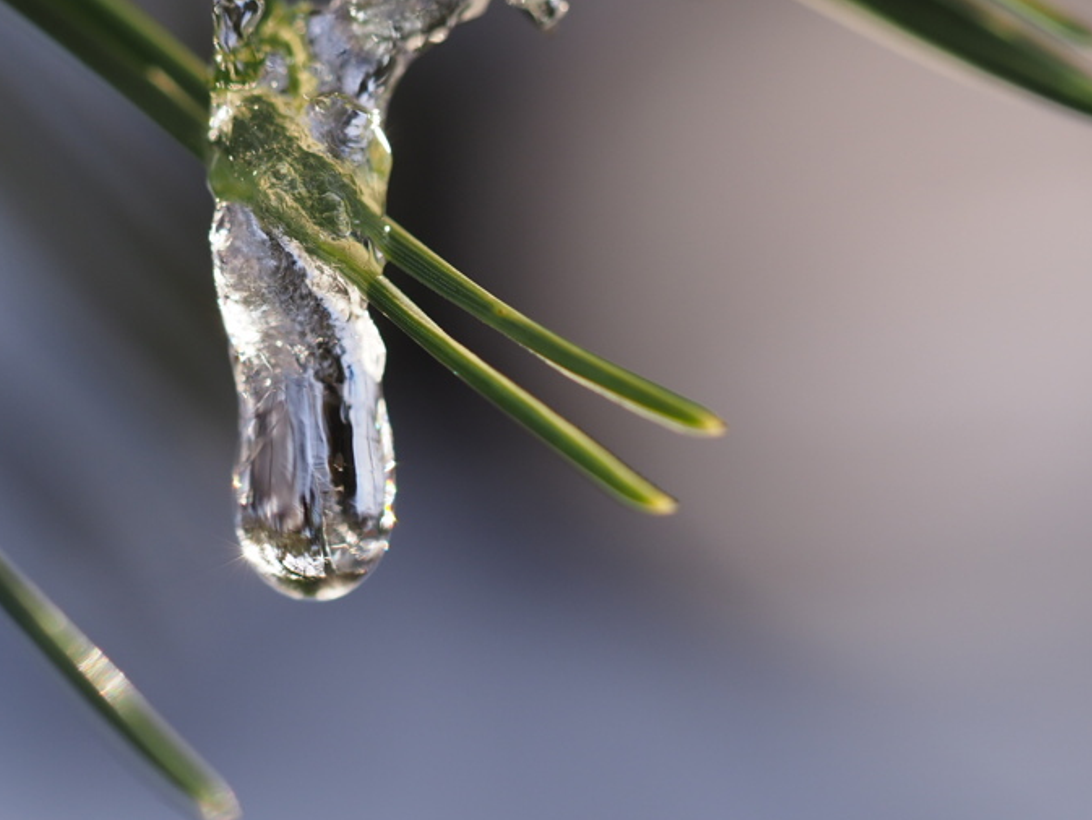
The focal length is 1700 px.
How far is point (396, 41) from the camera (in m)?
0.068
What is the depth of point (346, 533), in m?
0.069
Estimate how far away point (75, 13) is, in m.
0.073
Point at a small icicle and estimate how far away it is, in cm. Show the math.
Position in the image: (302, 413)
Edges: (245, 207), (335, 596)
Size in pixels = √((335 − 245)² + (596 − 207)²) = 399 px
Actual size ≈ 1.6 cm
Distance from the camera = focal length × actual size ÷ size in pixels = 1700 × 1.6 ÷ 399 = 6.8 cm
